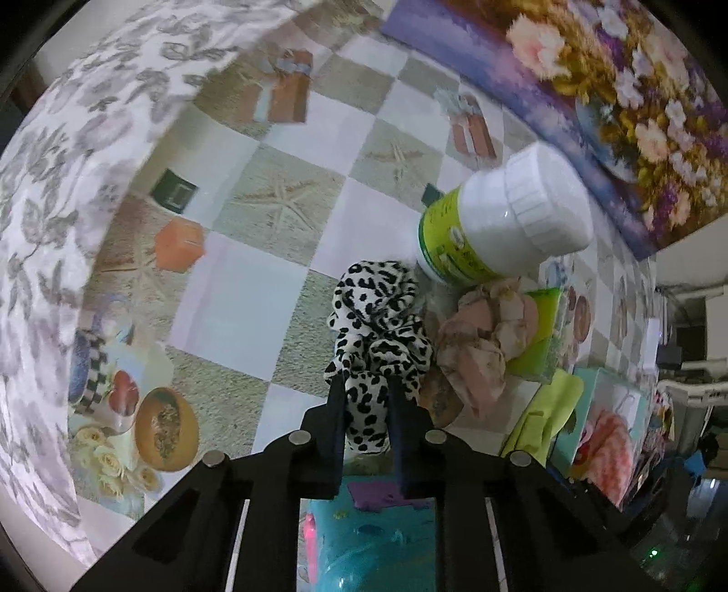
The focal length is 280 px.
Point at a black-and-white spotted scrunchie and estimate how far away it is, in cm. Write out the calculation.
Pixel: (382, 342)
Edges: (334, 354), (430, 359)
Span in the image = √((430 − 334)² + (359 − 354)²) = 96 px
True span ≈ 5.0 cm
Distance = focal length × true span ÷ span in the image = 280 × 5.0 ÷ 96 = 14.6 cm
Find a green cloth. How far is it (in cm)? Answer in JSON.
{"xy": [549, 410], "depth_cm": 19.9}
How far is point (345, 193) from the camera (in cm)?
16.5
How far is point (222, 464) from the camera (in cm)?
6.3
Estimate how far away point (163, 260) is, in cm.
12.2
